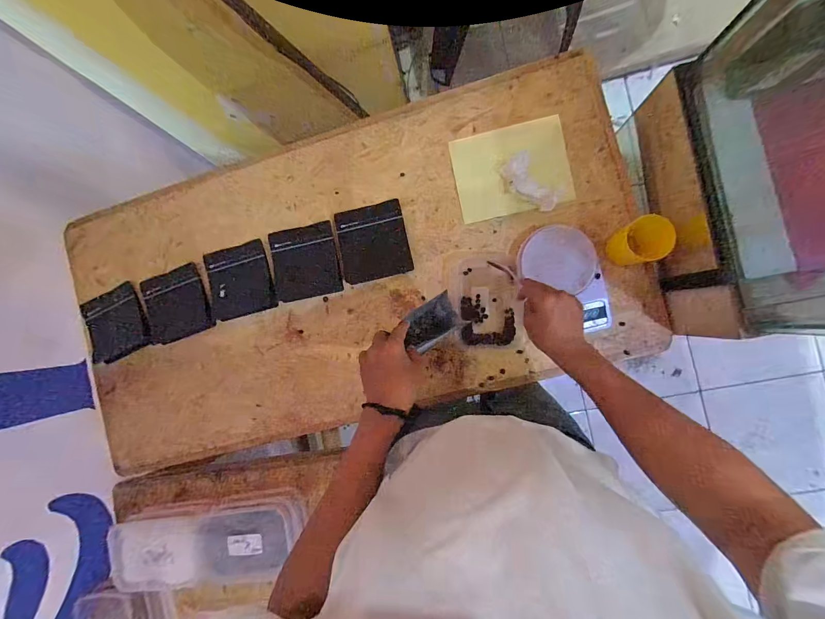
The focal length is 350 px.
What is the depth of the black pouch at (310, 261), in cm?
70.6
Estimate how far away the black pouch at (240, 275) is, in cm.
71.8
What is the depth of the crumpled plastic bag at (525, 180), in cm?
63.9
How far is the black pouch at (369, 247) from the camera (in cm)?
68.3
